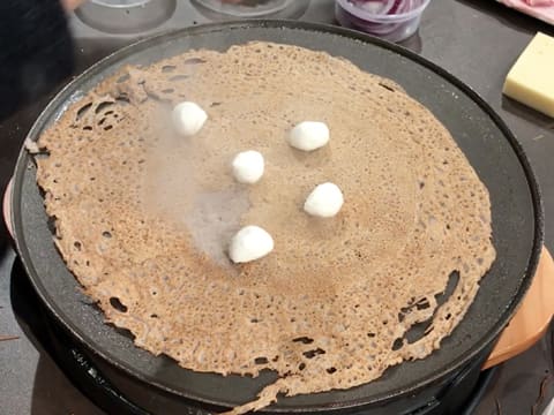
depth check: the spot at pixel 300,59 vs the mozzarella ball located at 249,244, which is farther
It would be the spot at pixel 300,59.
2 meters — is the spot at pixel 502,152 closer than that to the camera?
yes
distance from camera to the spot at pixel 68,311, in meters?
About 0.702 meters from the camera.
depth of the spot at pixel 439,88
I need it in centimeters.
83.5 centimeters from the camera.
